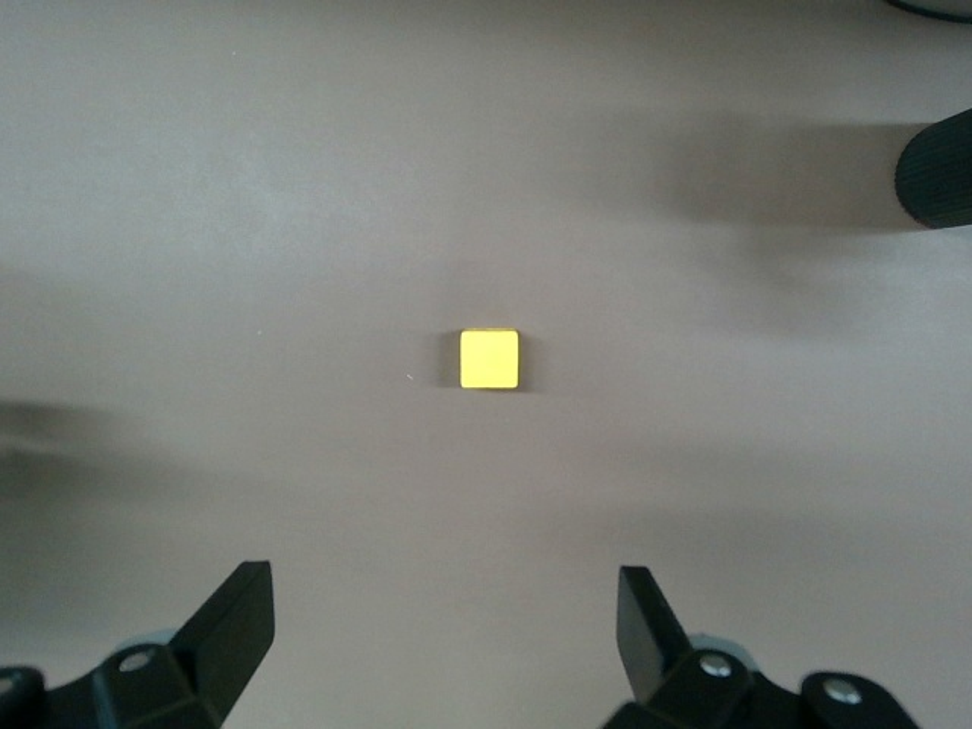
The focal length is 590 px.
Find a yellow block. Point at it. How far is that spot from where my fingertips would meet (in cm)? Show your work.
Where the fingertips would meet: pixel (451, 580), depth: about 16.4 cm
Yellow block: pixel (488, 350), depth: about 51.2 cm
Forward = object depth - fingertip depth = 51.2 - 16.4 = 34.8 cm
Right of the fingertips: about 0.9 cm
Down from the fingertips: about -7.4 cm
Straight-line distance = sqrt(forward^2 + right^2 + down^2) = sqrt(34.8^2 + 0.9^2 + (-7.4)^2) = 35.6 cm
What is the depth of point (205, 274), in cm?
55.7
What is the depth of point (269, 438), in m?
0.576
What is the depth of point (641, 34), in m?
0.526
